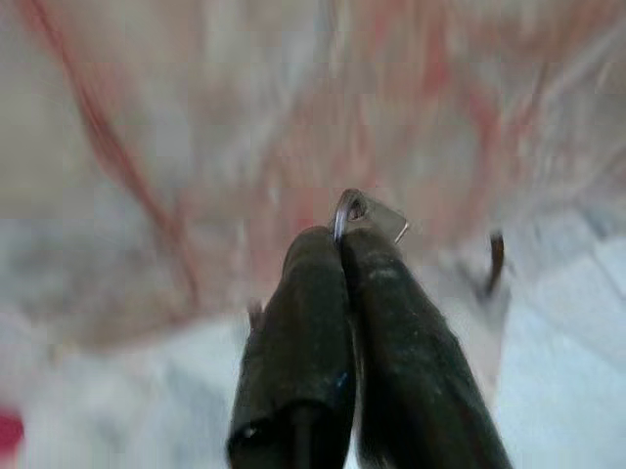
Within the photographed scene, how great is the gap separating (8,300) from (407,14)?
0.364 meters

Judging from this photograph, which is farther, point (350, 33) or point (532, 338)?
point (532, 338)

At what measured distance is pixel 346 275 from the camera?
2.80 inches

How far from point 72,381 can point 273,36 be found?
2.763 feet

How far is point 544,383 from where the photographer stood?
75.4 cm

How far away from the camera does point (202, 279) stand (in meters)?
0.397

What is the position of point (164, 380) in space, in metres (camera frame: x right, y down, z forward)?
(-0.278, 0.287, 0.742)

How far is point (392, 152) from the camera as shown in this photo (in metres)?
0.336

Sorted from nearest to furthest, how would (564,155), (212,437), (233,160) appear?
1. (233,160)
2. (564,155)
3. (212,437)

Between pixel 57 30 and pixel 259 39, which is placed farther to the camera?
pixel 259 39

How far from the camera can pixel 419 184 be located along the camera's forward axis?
1.289 feet

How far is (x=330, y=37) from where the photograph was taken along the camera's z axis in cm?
22.5

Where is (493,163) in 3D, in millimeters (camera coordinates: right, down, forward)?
(195, -71, 416)

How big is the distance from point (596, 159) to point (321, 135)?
425 mm

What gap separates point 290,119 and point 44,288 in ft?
0.800

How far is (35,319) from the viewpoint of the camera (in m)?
0.350

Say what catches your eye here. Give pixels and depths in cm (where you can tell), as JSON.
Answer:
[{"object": "thin metal key ring", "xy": [343, 210]}, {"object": "blurred marble-patterned board", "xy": [196, 127], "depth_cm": 24.3}, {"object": "small dark hook", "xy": [496, 263]}]

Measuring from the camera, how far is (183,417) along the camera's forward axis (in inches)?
27.79
